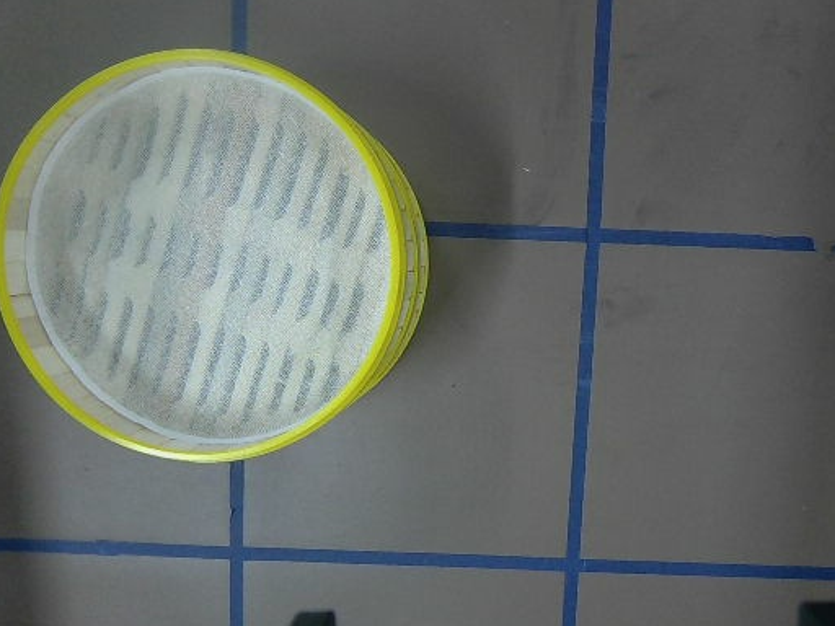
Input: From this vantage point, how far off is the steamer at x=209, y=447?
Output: ~42.5 centimeters
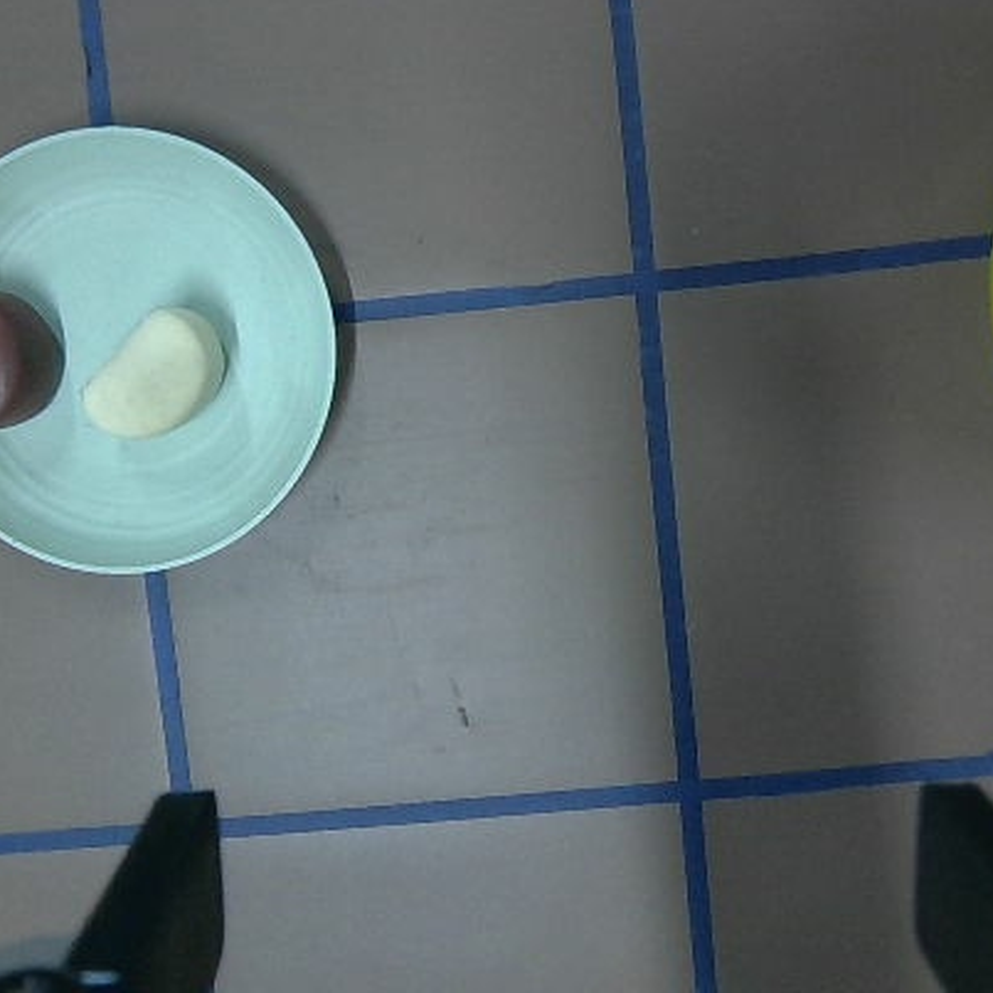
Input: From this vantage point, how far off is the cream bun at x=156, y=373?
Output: ~49.5 centimeters
